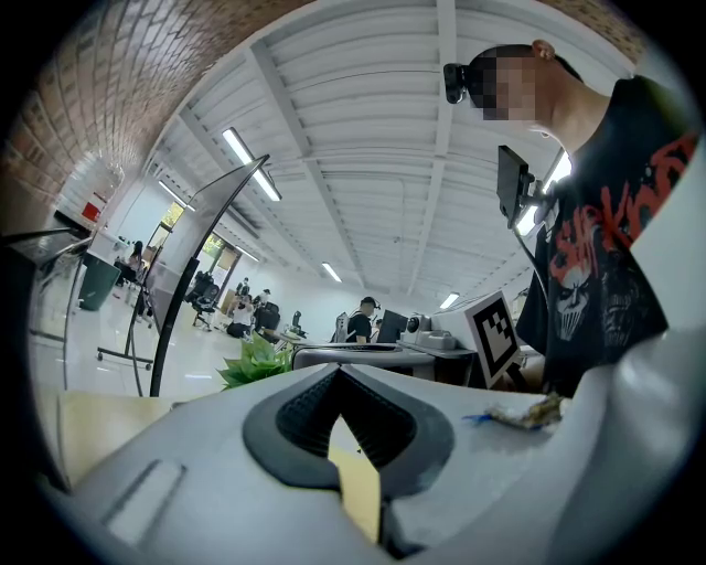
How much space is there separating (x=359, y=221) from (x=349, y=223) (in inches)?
9.28

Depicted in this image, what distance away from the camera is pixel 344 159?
1.809 meters

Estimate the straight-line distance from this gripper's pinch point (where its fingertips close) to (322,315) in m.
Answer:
4.321

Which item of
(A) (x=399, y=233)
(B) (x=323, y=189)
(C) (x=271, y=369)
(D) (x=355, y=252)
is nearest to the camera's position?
(C) (x=271, y=369)

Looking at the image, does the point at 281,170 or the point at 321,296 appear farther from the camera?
the point at 321,296

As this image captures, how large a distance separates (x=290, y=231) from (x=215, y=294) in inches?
91.92

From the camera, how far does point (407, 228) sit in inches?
101.40

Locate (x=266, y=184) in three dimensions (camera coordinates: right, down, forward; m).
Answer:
(-1.238, -1.323, 1.976)

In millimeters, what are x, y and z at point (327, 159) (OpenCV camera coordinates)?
(-364, -1559, 1868)

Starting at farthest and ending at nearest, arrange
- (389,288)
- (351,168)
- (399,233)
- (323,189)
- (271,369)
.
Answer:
(389,288) > (399,233) > (323,189) > (351,168) > (271,369)

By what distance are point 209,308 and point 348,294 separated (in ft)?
11.132

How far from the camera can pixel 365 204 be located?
242.6 centimetres

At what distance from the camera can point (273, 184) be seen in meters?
2.033

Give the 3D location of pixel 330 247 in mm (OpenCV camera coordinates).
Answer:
(-612, -785, 4029)

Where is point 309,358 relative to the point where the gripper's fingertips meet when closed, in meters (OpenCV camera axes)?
(-0.042, 0.005, 0.005)

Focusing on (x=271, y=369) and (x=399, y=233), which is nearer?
(x=271, y=369)

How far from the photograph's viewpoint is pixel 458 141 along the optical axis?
116.4cm

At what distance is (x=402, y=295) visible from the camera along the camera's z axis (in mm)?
4793

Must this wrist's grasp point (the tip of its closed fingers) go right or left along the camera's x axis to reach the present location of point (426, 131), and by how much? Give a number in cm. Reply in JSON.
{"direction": "right", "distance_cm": 67.9}

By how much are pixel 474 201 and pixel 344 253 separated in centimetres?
268.3

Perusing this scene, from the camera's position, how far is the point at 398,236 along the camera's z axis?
284.0cm

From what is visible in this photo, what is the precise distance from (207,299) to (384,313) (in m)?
3.712

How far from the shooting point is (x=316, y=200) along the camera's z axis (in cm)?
266.5

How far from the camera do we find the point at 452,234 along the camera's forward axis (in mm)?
2306

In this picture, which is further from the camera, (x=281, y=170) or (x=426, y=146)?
(x=281, y=170)

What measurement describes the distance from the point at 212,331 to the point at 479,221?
521.4 cm

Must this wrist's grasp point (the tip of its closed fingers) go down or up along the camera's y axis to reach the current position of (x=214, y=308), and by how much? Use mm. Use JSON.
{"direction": "down", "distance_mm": 602}
